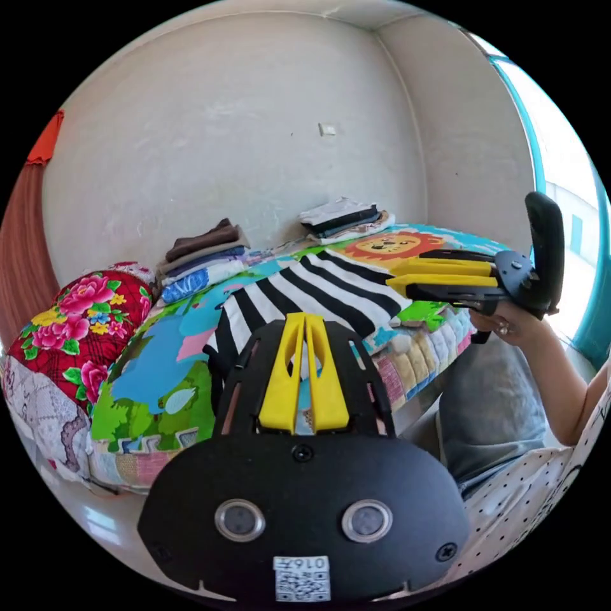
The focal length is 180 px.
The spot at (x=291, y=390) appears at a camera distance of 0.07 m.
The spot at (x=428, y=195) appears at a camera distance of 1.38 m.
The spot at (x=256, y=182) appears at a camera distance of 0.90 m.
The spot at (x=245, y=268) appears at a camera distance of 0.85 m.
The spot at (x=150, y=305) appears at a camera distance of 0.70 m.
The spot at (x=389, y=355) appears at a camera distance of 0.27 m.
